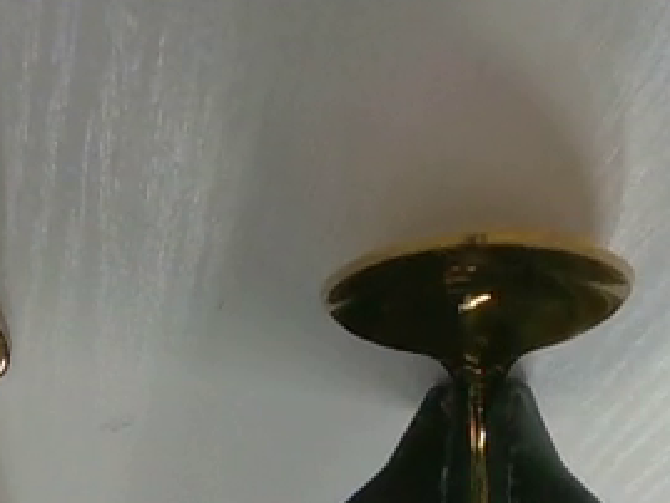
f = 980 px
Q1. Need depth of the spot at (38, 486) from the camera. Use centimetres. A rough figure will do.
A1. The distance from the camera to the spot at (38, 486) is 18 centimeters.

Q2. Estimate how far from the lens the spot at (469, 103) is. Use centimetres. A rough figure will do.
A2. In camera coordinates, the spot at (469, 103) has a depth of 10 centimeters.

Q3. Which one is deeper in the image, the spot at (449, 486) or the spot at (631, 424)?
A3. Of the spot at (631, 424) and the spot at (449, 486), the one sitting further away is the spot at (631, 424).

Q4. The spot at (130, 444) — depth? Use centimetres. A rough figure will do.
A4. As far as I can tell, the spot at (130, 444) is 17 centimeters from the camera.

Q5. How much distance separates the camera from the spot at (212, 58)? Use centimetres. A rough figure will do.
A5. Relative to the camera, the spot at (212, 58) sits at a depth of 10 centimeters.

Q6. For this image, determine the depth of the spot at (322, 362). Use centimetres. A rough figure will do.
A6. In this image, the depth of the spot at (322, 362) is roughly 14 centimeters.

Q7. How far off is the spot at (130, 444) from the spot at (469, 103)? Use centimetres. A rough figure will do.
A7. A straight line from the spot at (469, 103) to the spot at (130, 444) would be 10 centimeters long.

